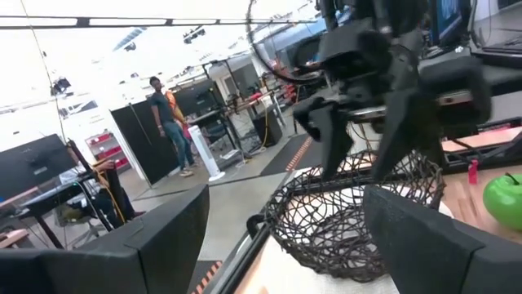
* **measured fingertip distance to the green apple (mm):** 433
